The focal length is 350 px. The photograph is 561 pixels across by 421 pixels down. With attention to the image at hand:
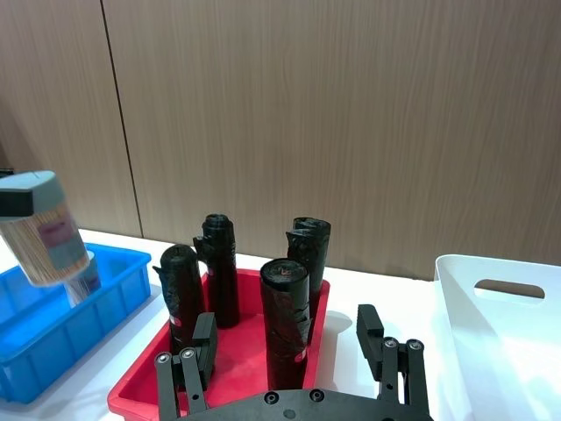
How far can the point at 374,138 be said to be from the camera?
0.541m

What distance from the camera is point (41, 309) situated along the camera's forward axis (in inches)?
21.00

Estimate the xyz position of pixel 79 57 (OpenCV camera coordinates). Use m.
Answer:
(-0.379, -0.292, 0.650)

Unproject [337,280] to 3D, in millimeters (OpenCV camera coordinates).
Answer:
(104, 122, 608)

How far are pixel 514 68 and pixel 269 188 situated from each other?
1.316 ft

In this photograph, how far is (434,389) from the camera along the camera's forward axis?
380 millimetres

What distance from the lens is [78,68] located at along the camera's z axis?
660 millimetres

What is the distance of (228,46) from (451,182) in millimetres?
416

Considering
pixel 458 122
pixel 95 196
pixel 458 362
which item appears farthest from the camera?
pixel 95 196

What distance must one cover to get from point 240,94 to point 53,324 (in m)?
0.426

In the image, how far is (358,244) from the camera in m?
0.614

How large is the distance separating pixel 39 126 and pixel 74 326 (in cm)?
53.1

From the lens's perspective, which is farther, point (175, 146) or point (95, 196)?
point (95, 196)

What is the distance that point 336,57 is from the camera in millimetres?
516

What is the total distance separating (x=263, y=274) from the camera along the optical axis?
322 mm

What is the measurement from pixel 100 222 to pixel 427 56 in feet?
2.403

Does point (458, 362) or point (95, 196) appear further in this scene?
point (95, 196)

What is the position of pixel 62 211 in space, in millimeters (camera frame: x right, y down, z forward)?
(-166, 1, 263)

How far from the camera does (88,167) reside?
2.429 feet

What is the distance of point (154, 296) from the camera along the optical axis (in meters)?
0.561

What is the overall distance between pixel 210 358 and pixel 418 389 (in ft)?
0.268

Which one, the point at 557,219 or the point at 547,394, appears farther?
the point at 557,219

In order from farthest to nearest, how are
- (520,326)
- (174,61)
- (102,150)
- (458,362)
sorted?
(102,150) → (174,61) → (520,326) → (458,362)
